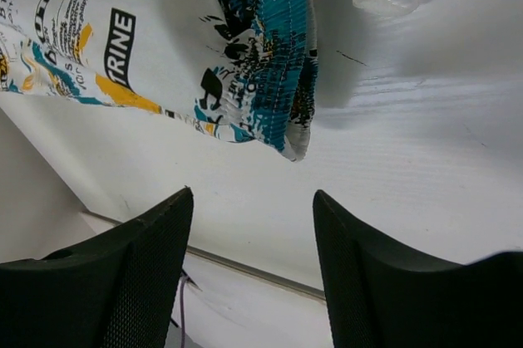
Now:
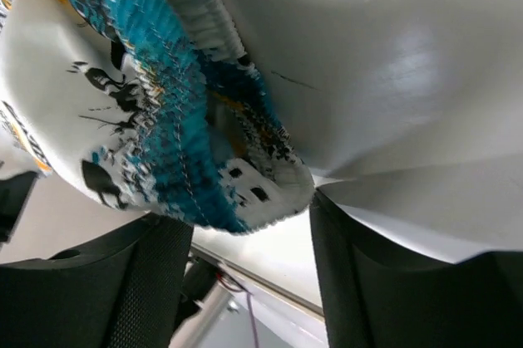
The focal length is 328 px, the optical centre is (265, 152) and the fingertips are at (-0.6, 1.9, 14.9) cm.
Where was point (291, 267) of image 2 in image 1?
[261, 226]
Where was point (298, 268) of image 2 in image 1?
[268, 227]
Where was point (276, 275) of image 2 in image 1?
[236, 245]
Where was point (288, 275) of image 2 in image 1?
[254, 241]
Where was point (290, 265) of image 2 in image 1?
[261, 227]
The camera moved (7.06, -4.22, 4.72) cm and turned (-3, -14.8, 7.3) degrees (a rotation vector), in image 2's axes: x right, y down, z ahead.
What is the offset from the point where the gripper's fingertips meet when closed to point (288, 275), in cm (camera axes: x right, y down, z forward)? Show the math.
Match in image 1: (254, 241)
Lens distortion: small
Corrected for the turn = (254, 241) rotated by (3, 14.8, -7.3) degrees = (350, 220)
Shift in x = 350 - 288 = 62 px
Pixels from centre = 350 - 265 = 85 px
Depth = (focal length · move right - pixels from centre · move ahead) / shift = (328 · 7.06 - 85 · 4.72) / 62 = (2315.68 - 401.2) / 62 = 1914.48 / 62 = 30.9 cm
Right of the camera = (x - centre x) · depth / focal length = (288 - 265) · 30.9 / 328 = 2.2 cm
Down from the camera = (y - centre y) · depth / focal length = (275 - 152) · 30.9 / 328 = 11.6 cm
Offset = (right, down, depth) - fingertips = (2.2, 11.6, 30.9) - (-0.6, 1.9, 14.9) = (2.8, 9.7, 16.0) cm
Between the fingers? no
